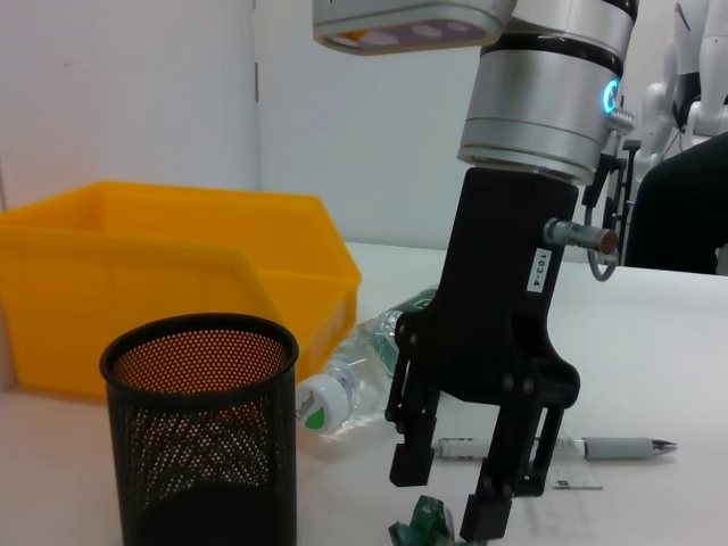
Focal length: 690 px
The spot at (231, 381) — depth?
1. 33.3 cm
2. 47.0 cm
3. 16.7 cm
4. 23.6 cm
1
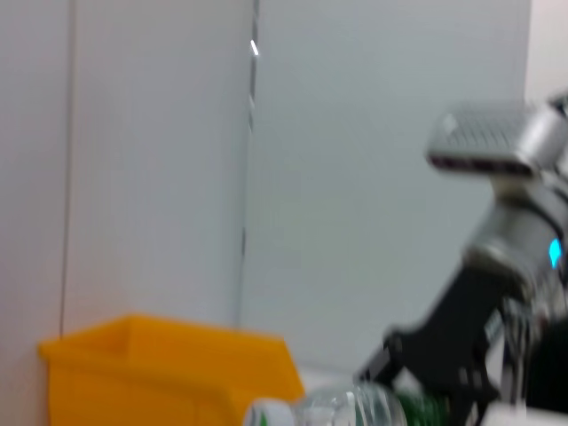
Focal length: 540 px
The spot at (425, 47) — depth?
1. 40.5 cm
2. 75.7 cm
2
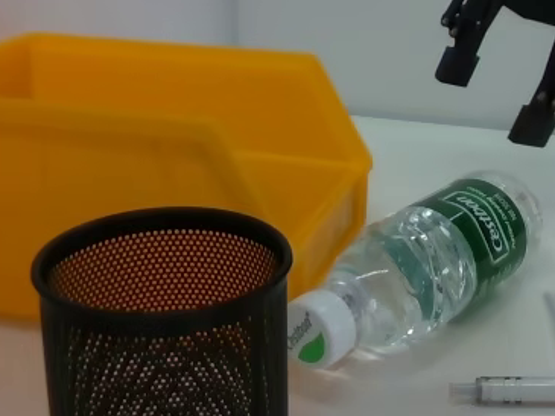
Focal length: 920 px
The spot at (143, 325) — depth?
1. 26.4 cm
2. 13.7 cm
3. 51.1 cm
1
